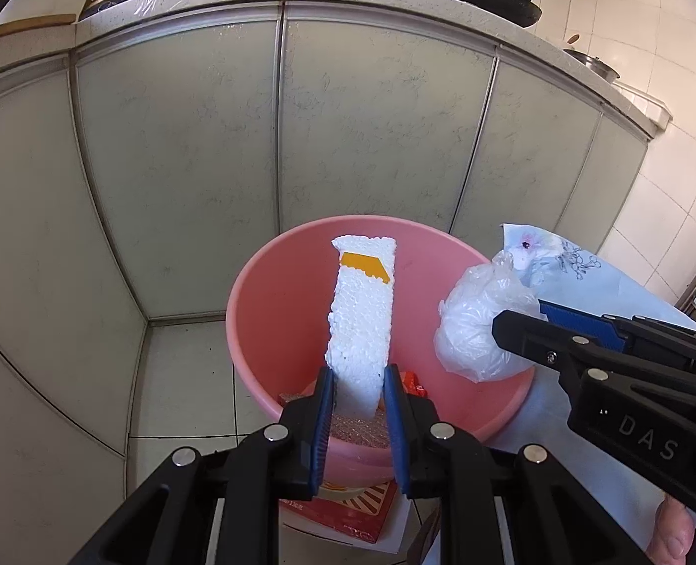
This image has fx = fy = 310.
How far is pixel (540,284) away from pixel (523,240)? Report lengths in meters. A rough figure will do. 0.09 meters
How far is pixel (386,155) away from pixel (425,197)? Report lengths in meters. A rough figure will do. 0.14 meters
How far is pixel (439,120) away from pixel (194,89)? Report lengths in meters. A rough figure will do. 0.44 meters
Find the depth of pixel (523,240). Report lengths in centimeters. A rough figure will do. 31 centimeters
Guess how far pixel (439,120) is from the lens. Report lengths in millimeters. 502 millimeters
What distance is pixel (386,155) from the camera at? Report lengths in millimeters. 540 millimeters
